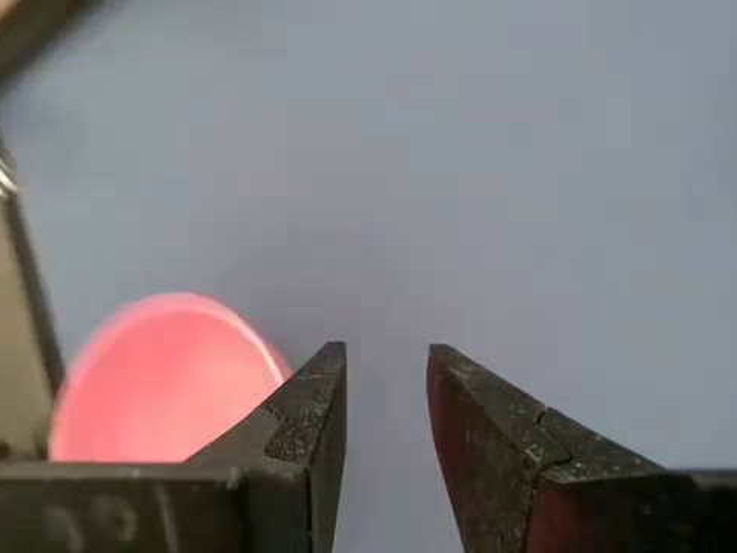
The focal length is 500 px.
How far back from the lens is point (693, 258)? Around 26.2 centimetres.
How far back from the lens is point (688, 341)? Around 25.1 centimetres.
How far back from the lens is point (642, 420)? Around 24.7 centimetres.
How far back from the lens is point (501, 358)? Around 27.8 centimetres.
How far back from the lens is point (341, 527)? Around 28.0 centimetres.
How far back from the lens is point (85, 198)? Around 44.6 centimetres.
